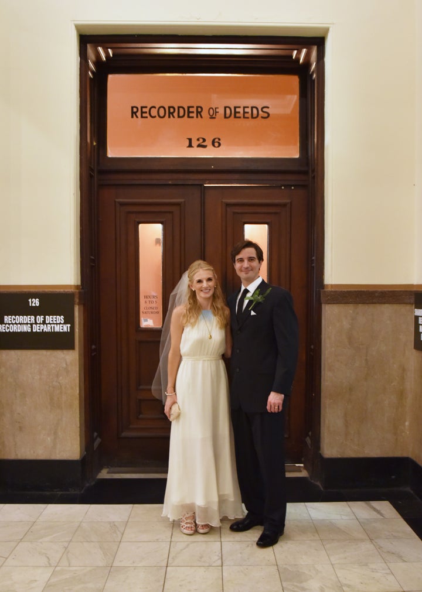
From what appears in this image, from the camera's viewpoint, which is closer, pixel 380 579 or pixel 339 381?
pixel 380 579

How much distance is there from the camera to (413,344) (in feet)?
12.0

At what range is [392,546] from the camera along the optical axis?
9.39 ft

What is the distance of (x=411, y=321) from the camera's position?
366 centimetres

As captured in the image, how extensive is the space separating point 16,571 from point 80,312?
1.76m

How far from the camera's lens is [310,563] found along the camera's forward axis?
8.80 feet

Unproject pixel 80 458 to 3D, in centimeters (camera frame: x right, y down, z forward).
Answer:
(-102, 127, 364)

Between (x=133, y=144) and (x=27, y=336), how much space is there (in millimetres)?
1842

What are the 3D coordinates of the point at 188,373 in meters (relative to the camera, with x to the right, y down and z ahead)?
(-0.15, 0.51, 3.07)

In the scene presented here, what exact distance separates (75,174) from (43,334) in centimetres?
126

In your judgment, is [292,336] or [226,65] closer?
[292,336]

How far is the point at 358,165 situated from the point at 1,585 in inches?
142

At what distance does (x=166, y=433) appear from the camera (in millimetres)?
4094

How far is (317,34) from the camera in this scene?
3.63m

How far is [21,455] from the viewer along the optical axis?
3645 mm

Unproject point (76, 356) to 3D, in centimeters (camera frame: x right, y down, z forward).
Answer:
(-104, 47, 363)

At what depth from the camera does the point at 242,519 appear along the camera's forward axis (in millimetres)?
3076

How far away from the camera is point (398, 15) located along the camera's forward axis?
3.58m

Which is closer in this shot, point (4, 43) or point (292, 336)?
point (292, 336)

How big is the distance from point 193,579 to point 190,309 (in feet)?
5.11

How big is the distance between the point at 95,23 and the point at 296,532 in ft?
12.8
